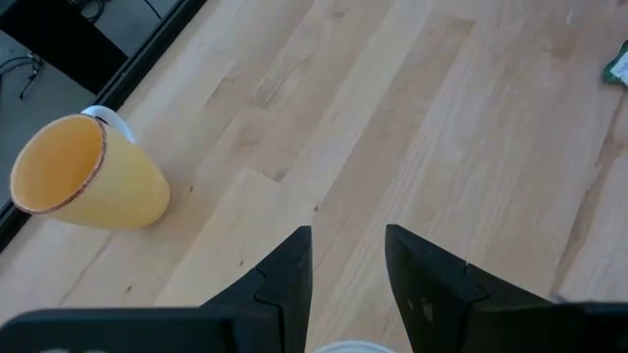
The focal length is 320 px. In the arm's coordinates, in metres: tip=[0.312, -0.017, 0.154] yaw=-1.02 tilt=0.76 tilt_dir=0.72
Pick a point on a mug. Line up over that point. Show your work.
Mug: at (88, 181)
Spot straight below the gripper: (363, 279)
Gap right in the image ≈ -0.193 m
Gap up in the image ≈ 0.064 m
Image right, in the arm's axes = (cos(yaw), sin(yaw)) = (cos(-1.02), sin(-1.02)) = (0.523, -0.852)
Image up, in the arm's axes = (-sin(yaw), cos(yaw)) = (0.852, 0.523)
Move = gap right * image right + gap up * image up = -0.193 * (0.523, -0.852) + 0.064 * (0.852, 0.523) = (-0.046, 0.198) m
Goal = tip + move = (0.312, -0.017) + (-0.046, 0.198) = (0.266, 0.181) m
Distance to move = sqrt((-0.046)^2 + 0.198^2) = 0.203 m
Lined up to begin with (within 0.02 m)? 0.203 >= 0.02, so no
